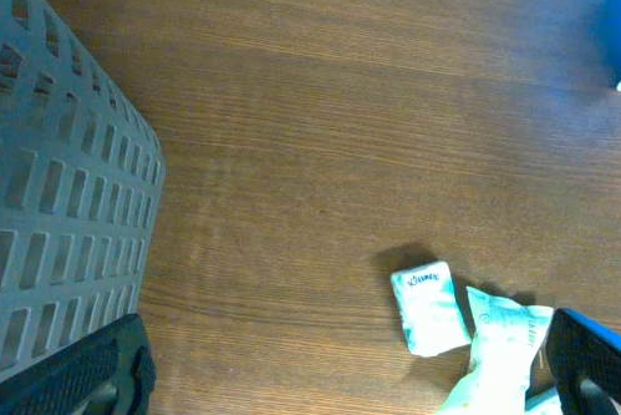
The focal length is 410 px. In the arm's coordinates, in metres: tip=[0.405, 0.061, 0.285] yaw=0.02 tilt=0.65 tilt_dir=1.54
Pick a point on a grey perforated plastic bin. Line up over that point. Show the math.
Grey perforated plastic bin: pixel (57, 160)
Where the gripper would land: (337, 286)
Offset right in the image ≈ -0.152 m
Offset up in the image ≈ 0.071 m
Image right, in the arm's axes = (cos(yaw), sin(yaw)) = (cos(0.02), sin(0.02)) = (1.000, 0.020)
Image up, in the arm's axes = (-sin(yaw), cos(yaw)) = (-0.020, 1.000)
Move = offset right * image right + offset up * image up = -0.152 * (1.000, 0.020) + 0.071 * (-0.020, 1.000) = (-0.153, 0.068) m
Target = tip + move = (0.405, 0.061) + (-0.153, 0.068) = (0.252, 0.129) m
Length of the move = sqrt((-0.153)^2 + 0.068^2) = 0.167 m
Lined up already (within 0.02 m)? 0.167 >= 0.02, so no
